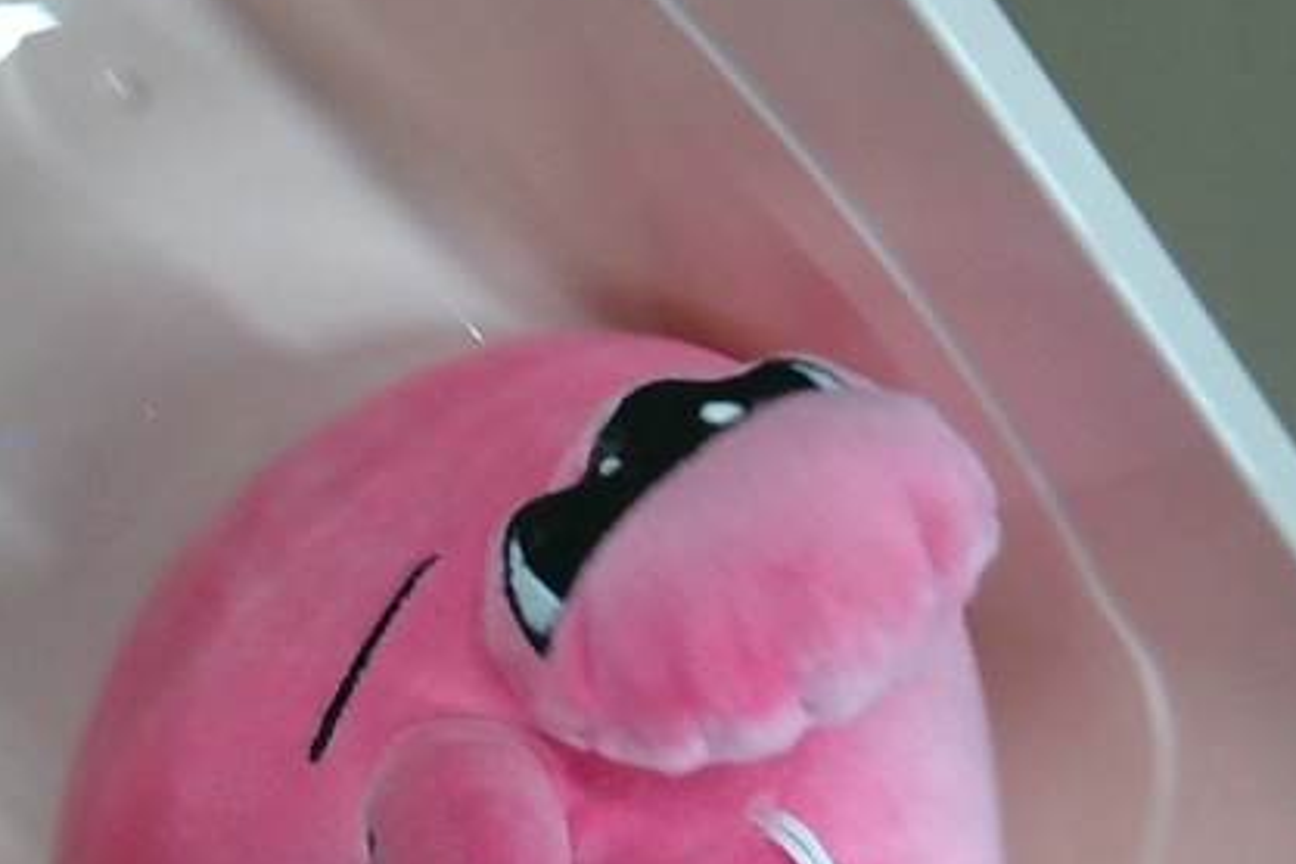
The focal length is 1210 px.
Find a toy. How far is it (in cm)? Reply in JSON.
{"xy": [573, 660], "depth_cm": 15.3}
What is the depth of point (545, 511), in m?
0.164
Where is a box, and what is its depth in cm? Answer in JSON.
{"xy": [32, 125], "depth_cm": 24.8}
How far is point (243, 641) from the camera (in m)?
0.188
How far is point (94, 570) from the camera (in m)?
0.259
